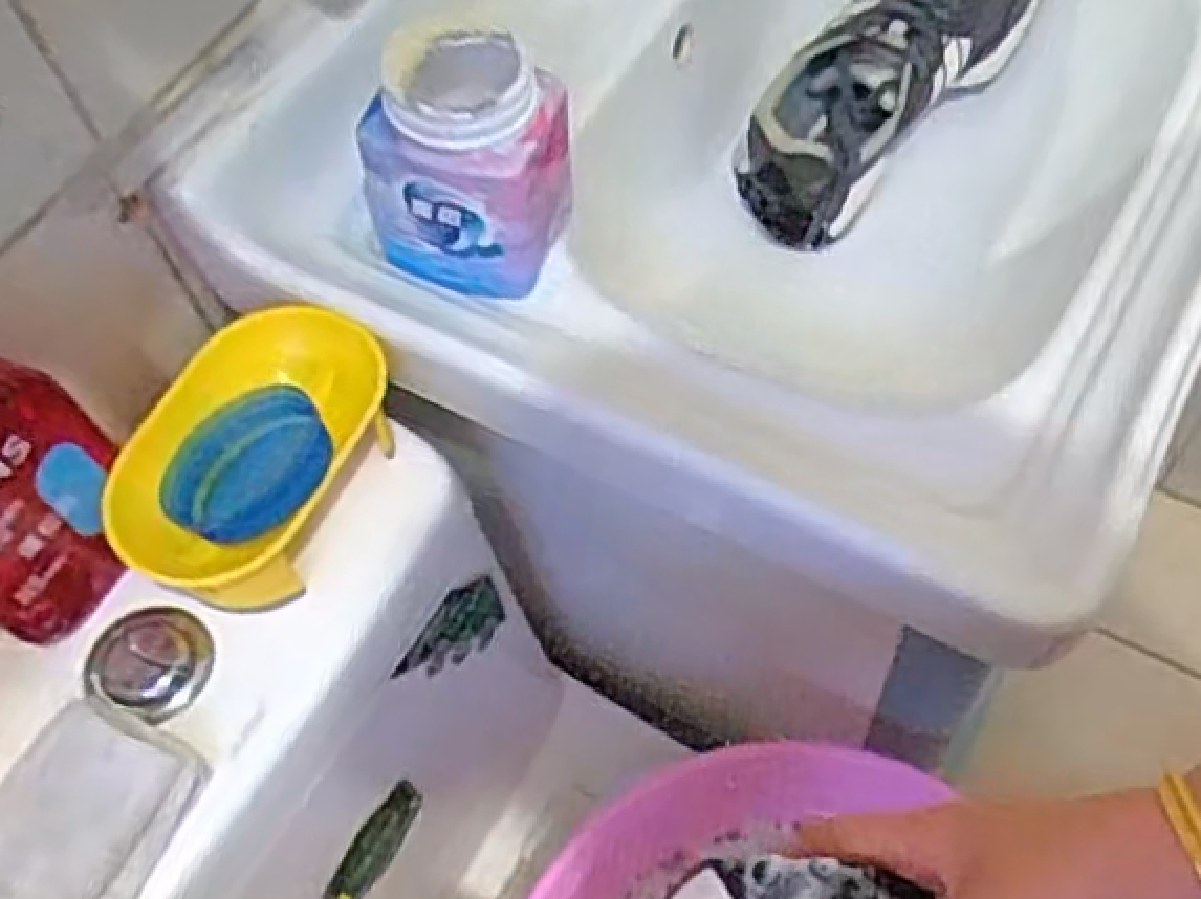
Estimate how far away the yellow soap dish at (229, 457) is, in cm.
59.3
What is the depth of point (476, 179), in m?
0.594
